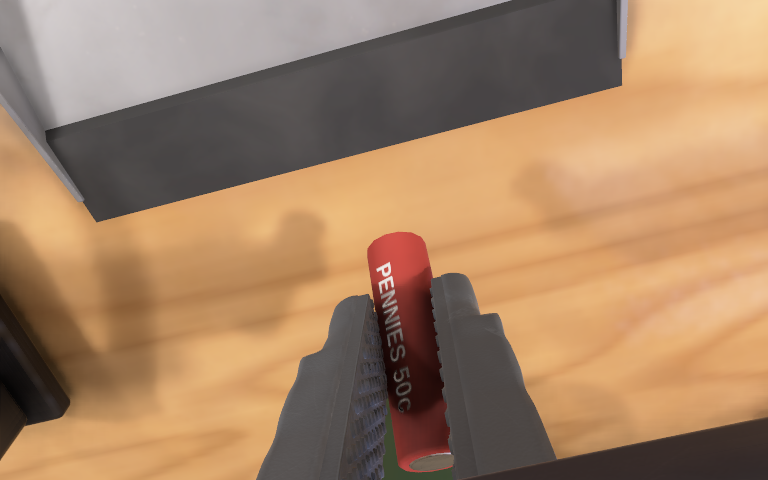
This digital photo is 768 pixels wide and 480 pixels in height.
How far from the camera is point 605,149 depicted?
0.266 metres

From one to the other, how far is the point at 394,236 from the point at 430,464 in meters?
0.070

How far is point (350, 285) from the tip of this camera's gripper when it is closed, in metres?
0.114

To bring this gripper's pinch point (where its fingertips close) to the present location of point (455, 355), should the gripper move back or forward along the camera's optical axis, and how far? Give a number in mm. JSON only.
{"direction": "back", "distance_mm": 56}

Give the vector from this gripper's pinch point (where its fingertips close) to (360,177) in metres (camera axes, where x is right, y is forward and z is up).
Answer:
(-0.018, 0.086, 0.053)

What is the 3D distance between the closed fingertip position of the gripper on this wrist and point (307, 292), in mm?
122

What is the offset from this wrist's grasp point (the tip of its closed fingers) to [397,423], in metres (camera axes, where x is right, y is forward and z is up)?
(-0.004, -0.023, -0.025)

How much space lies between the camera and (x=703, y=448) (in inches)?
2.60

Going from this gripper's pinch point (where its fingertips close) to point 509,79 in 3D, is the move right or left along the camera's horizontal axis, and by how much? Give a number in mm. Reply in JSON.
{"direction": "right", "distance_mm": 44}

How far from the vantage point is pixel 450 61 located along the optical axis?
242mm

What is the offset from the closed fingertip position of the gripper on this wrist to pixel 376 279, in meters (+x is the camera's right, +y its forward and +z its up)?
(-0.010, 0.004, 0.012)

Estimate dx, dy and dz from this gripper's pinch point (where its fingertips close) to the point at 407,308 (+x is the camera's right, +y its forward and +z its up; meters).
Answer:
(-0.001, -0.008, 0.005)

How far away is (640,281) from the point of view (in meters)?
0.298

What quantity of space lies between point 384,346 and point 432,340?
0.58 inches

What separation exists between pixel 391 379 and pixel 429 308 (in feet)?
0.079

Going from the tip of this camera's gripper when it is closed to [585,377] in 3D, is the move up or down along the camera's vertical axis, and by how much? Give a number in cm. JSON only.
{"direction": "down", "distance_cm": 5.0}

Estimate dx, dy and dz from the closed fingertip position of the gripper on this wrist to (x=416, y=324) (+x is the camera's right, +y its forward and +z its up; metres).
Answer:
(0.002, -0.011, 0.000)

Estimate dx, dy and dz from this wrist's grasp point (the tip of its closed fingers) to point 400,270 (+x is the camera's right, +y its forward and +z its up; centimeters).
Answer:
(-0.3, 0.0, 1.5)

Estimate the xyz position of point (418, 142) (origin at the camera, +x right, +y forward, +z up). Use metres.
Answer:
(0.015, 0.263, 0.043)

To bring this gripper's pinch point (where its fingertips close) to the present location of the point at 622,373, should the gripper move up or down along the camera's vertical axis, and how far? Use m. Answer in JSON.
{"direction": "down", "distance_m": 0.047}
